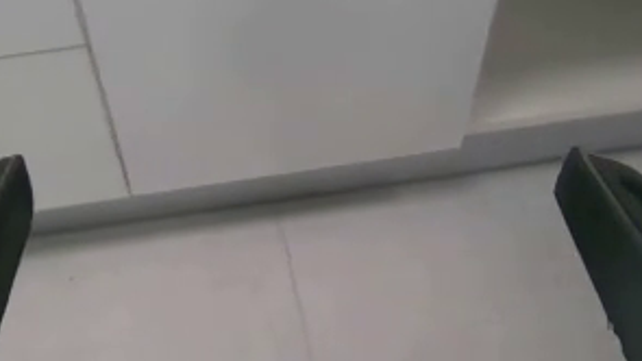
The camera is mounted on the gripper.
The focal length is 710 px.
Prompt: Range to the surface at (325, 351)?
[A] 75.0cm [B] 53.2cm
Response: [A] 75.0cm

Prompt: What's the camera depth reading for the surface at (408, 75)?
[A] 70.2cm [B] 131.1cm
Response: [A] 70.2cm

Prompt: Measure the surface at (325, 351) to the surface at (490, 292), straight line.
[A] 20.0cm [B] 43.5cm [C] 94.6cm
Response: [A] 20.0cm

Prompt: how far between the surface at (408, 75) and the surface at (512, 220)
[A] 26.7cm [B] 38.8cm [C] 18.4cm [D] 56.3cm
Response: [A] 26.7cm

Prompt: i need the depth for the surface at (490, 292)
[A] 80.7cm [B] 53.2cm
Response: [A] 80.7cm

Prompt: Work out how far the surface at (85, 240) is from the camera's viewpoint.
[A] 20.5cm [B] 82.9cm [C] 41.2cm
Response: [B] 82.9cm

